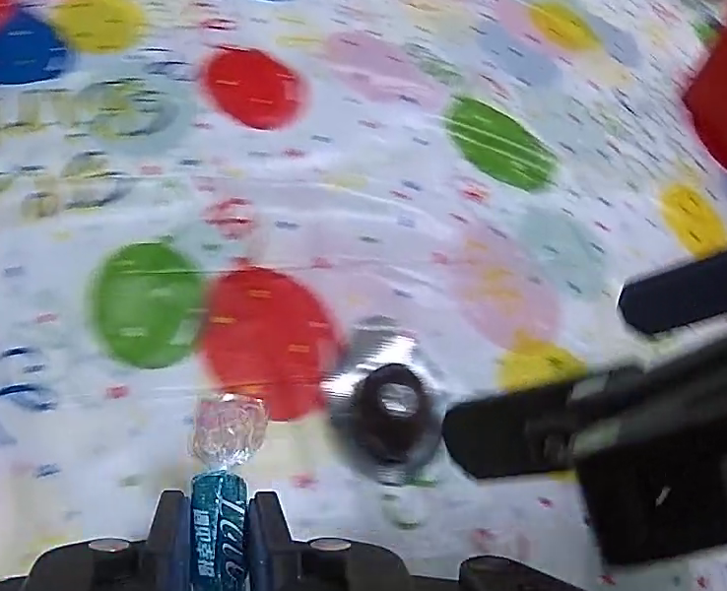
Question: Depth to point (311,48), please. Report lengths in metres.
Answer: Its depth is about 0.298 metres.

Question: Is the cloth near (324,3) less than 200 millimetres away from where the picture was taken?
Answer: No.

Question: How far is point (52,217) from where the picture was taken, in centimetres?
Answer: Close to 21.0 centimetres.

